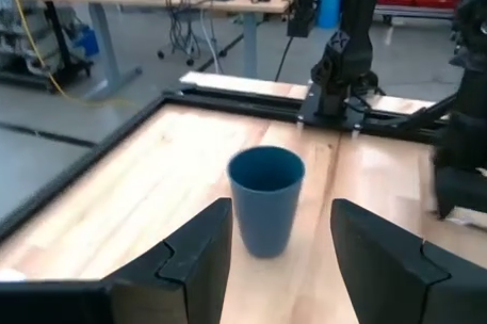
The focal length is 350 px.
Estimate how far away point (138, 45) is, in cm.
405.8
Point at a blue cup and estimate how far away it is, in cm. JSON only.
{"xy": [265, 198], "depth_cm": 36.1}
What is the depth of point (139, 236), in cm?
47.6
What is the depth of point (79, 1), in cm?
227.1
